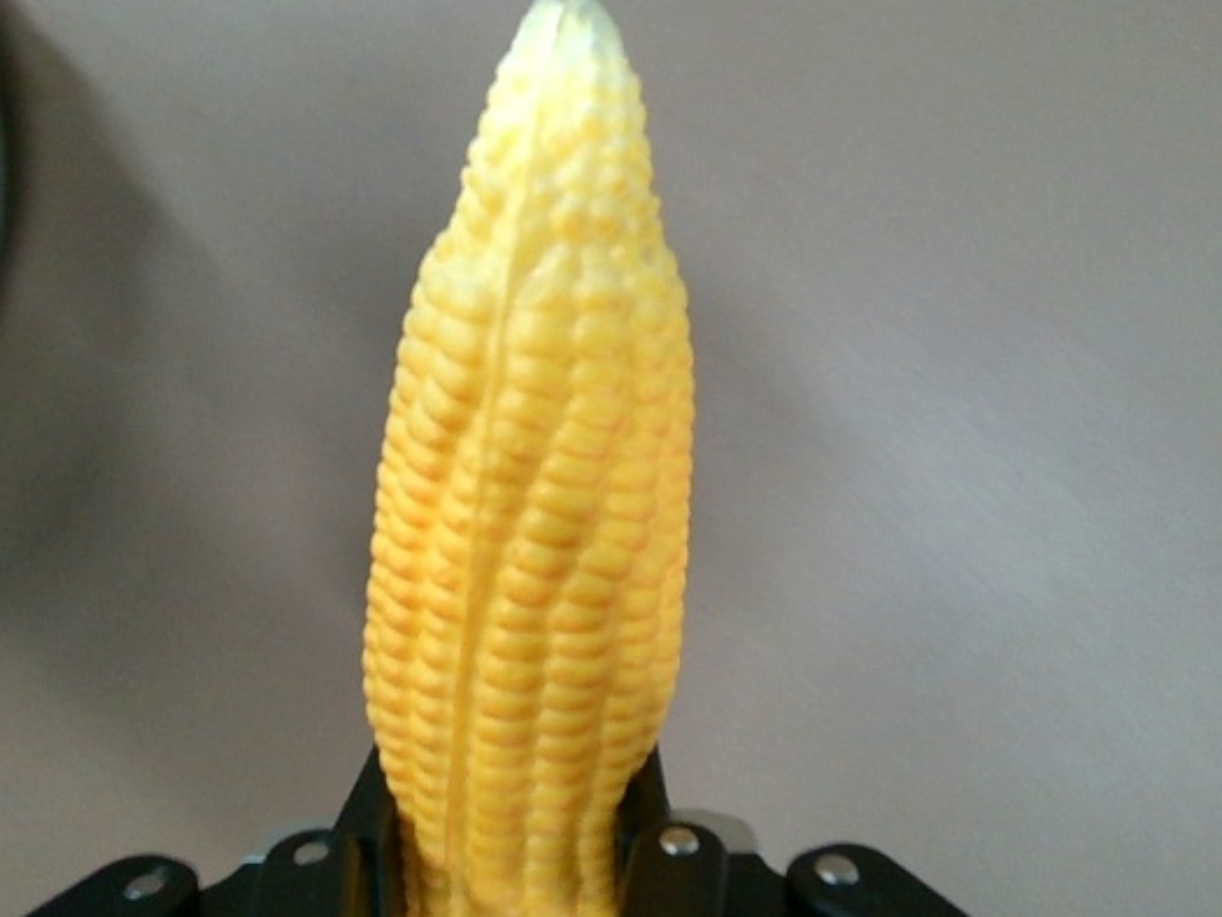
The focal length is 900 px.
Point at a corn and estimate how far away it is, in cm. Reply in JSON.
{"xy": [534, 482], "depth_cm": 10.4}
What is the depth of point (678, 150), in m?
0.29
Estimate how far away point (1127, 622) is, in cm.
27.7
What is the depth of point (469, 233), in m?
0.10
